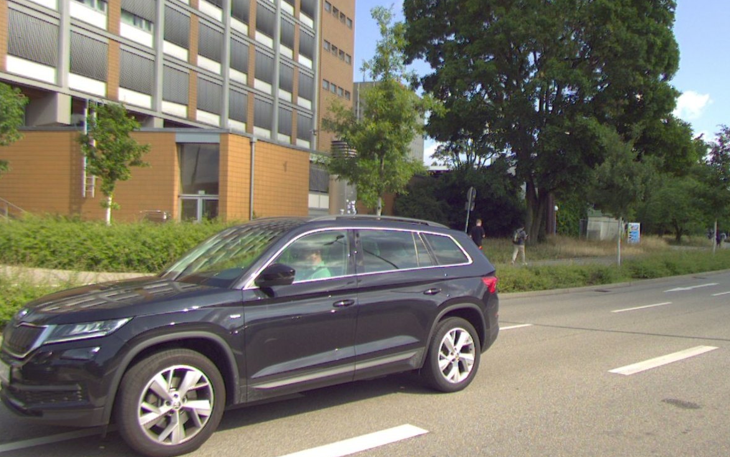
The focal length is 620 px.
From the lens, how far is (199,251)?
5.91 meters

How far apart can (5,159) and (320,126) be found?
21.6 meters

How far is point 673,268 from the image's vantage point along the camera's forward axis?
2339cm

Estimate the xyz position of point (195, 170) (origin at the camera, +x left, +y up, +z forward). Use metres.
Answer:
(7.48, 2.46, 27.92)

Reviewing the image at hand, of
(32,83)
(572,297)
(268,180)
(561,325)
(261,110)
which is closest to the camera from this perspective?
(561,325)

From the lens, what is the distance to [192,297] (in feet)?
14.3

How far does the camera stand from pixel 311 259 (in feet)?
18.0

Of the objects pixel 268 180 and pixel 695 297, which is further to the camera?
pixel 268 180

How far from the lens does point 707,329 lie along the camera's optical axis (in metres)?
9.87

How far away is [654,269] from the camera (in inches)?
864

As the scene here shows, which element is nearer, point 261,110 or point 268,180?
point 268,180

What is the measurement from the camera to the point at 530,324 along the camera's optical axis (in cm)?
1055

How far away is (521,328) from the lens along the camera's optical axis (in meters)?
10.1

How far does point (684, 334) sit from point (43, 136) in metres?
27.6

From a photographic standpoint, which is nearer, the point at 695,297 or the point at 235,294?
the point at 235,294

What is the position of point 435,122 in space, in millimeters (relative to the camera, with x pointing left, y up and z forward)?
(-4584, 6513, 39571)

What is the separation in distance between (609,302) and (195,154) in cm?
1965

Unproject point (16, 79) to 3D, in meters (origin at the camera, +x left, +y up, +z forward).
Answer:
(16.37, 6.75, 30.13)

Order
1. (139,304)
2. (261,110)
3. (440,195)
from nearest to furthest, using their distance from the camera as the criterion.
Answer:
1. (139,304)
2. (440,195)
3. (261,110)

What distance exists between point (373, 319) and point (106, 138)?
692 inches

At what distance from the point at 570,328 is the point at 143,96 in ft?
112

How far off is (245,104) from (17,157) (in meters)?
21.0

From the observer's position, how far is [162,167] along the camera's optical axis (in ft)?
87.2
